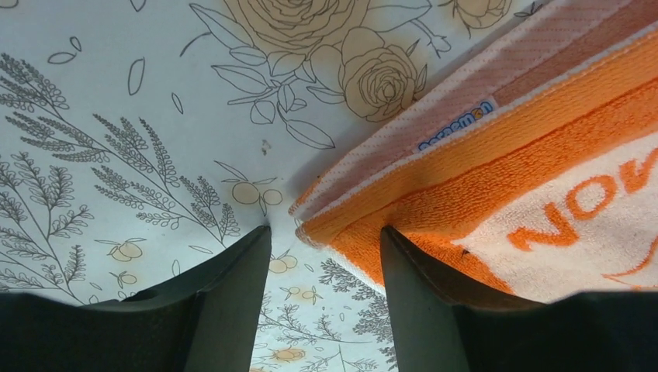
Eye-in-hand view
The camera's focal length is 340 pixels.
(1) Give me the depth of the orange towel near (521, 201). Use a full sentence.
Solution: The orange towel near (521, 201) is at a depth of 14.3 centimetres.
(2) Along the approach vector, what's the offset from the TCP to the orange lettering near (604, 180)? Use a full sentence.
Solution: The forward offset of the orange lettering near (604, 180) from the gripper's fingertips along the gripper's pointing direction is 1.4 centimetres.
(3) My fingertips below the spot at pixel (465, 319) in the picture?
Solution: No.
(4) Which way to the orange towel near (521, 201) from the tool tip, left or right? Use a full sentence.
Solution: To bring the tool in line with the orange towel near (521, 201), nudge it right.
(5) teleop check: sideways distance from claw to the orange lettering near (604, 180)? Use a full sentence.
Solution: The side-to-side move that centers the gripper on the orange lettering near (604, 180) is 12.1 centimetres right.
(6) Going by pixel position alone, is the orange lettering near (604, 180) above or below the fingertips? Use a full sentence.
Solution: The orange lettering near (604, 180) appears above the fingertips in the 2D image.
